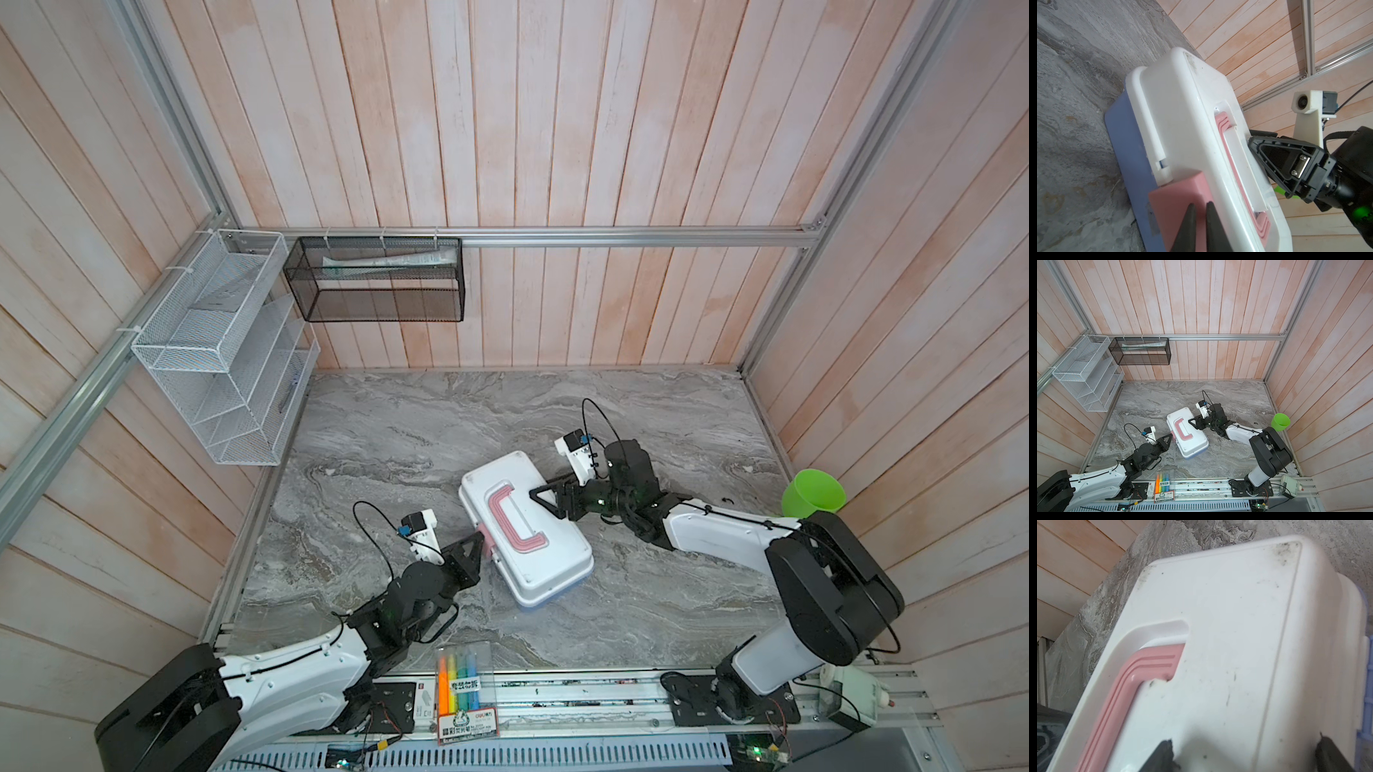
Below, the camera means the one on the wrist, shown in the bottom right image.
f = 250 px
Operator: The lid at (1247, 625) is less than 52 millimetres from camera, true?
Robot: No.
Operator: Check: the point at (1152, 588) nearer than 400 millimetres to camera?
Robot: Yes.
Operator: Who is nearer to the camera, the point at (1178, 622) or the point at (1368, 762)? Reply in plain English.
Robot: Should be the point at (1178, 622).
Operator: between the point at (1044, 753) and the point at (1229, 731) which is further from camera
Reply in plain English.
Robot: I think the point at (1044, 753).
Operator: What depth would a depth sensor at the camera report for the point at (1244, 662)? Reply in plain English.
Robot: Roughly 98 millimetres.
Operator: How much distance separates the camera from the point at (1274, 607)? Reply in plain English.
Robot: Roughly 98 millimetres.
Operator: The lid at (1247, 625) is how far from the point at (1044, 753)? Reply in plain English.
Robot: ~161 millimetres
